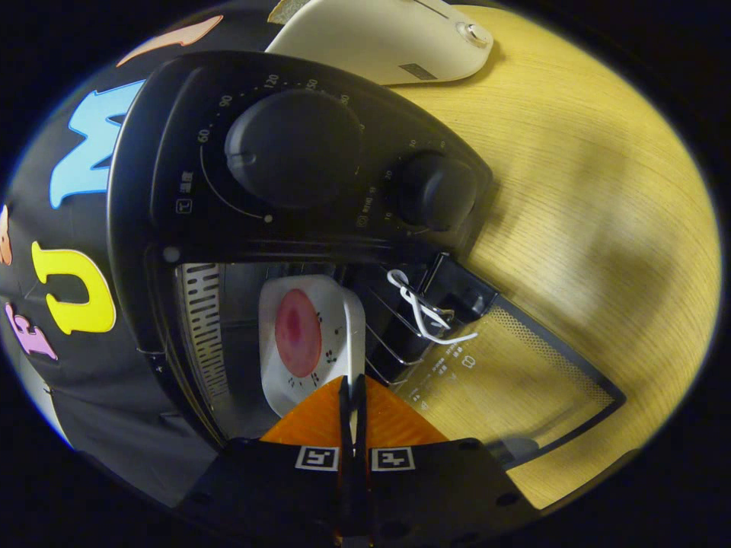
### camera to the toaster oven at [294, 159] distance pls
I need it in mm.
58

### The spot at pixel [524, 185] nearer to the lens than the spot at pixel [344, 402]?
no

### How far would I have to move to get from the spot at pixel [303, 411] to the toaster oven at [294, 159] in a straight line (mm)?
118

### How far is the spot at pixel [344, 402] away from the spot at pixel [524, 185] (mm)?
186

### How far is the spot at pixel [495, 362] from me, looking through this camera (mm)?
136

